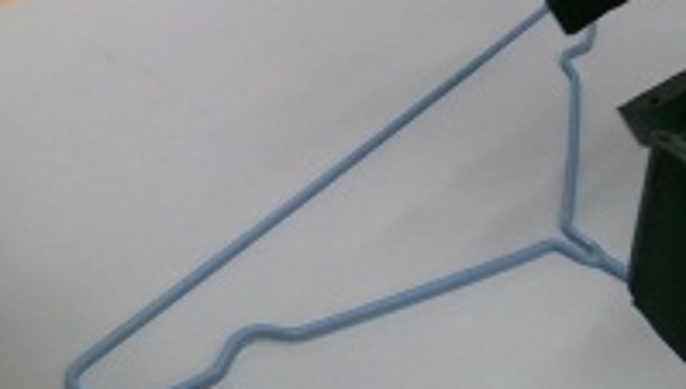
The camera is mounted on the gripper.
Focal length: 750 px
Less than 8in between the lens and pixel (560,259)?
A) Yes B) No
B) No
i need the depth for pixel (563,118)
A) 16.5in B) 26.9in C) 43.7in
A) 16.5in
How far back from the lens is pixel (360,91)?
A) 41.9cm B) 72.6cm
A) 41.9cm
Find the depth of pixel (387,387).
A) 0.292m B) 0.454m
A) 0.292m
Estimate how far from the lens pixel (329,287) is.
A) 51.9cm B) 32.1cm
B) 32.1cm
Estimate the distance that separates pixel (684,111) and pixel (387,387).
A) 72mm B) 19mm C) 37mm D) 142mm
D) 142mm
